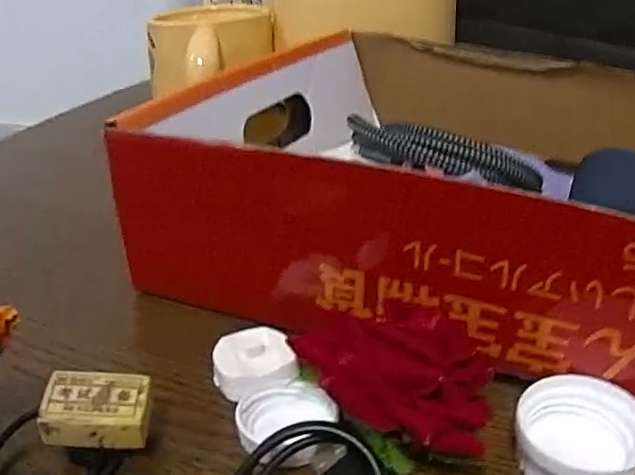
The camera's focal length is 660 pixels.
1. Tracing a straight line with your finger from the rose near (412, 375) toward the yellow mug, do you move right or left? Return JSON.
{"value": "left"}
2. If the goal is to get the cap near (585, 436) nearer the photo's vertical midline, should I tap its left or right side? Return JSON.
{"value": "right"}
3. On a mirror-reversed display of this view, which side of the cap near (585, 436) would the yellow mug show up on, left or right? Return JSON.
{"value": "right"}
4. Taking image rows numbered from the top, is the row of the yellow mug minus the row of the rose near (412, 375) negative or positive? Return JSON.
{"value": "negative"}
